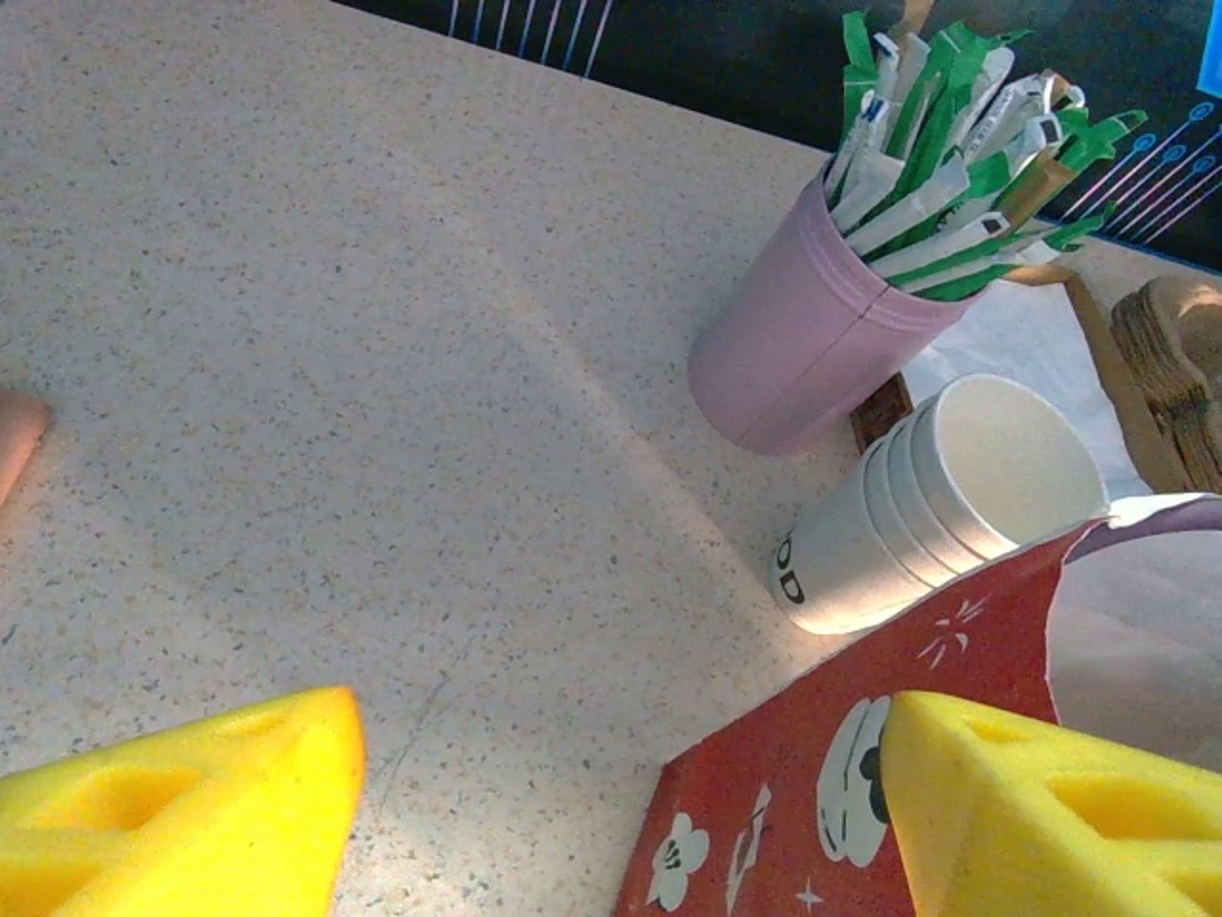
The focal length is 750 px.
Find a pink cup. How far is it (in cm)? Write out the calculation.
Pixel: (812, 333)
Edge pixels: (741, 283), (873, 388)
Apparent span = √((873 − 741)² + (388 − 283)²) = 169 px
Real span ≈ 9.2 cm
Depth = focal length × real span ÷ apparent span = 750 × 9.2 ÷ 169 = 40.8 cm
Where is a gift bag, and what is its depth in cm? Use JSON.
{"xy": [766, 822], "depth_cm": 21.6}
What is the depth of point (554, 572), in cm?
39.1
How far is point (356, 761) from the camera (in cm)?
9.2
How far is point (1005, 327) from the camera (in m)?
0.559
